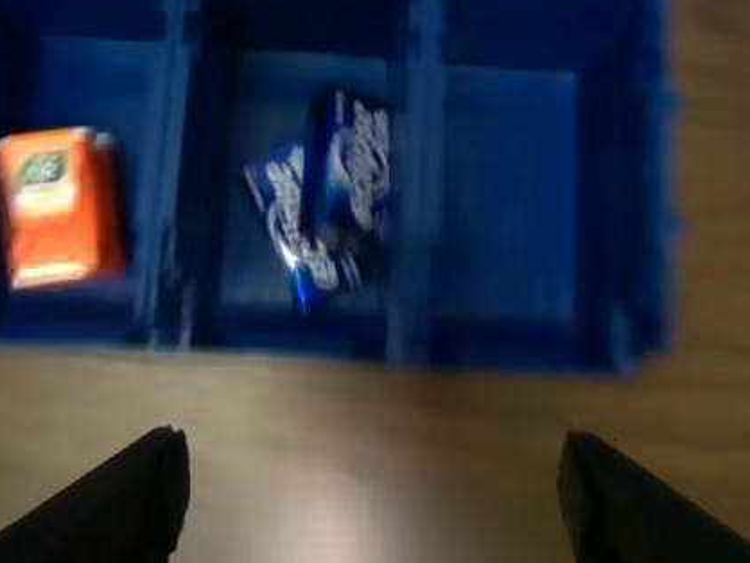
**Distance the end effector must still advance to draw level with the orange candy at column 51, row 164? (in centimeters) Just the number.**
16

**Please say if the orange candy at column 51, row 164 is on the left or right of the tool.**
left

